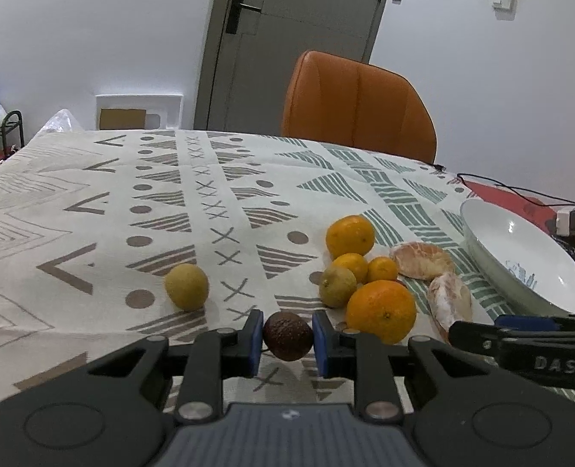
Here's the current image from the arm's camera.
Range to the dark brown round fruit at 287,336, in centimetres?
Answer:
12.4 centimetres.
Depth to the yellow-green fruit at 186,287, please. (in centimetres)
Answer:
17.1 centimetres.
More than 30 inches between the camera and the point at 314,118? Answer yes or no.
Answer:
No.
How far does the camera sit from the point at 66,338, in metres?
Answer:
0.137 metres.
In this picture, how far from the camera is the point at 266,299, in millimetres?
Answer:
201 millimetres.
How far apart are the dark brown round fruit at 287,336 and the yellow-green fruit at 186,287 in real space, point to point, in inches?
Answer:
2.9 inches.
